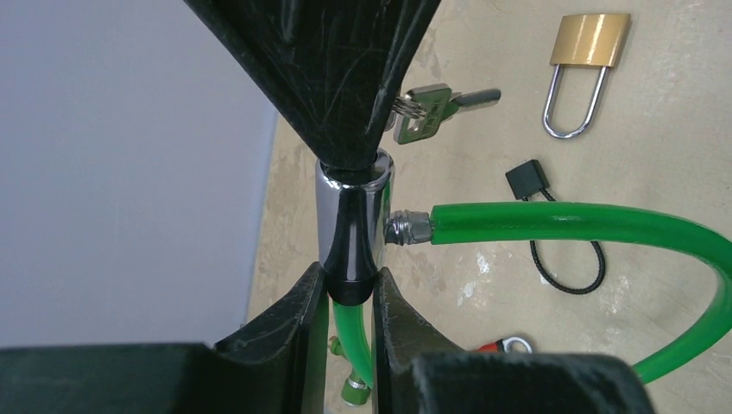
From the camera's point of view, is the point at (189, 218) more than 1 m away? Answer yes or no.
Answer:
no
